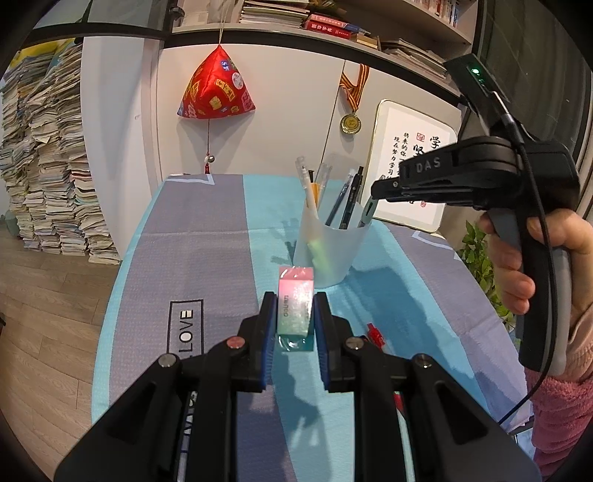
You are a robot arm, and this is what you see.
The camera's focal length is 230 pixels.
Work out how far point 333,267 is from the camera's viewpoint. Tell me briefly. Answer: Close to 10.1 inches.
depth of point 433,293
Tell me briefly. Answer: Looks like 11.8 inches.
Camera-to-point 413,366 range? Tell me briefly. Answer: Approximately 2.4 inches.
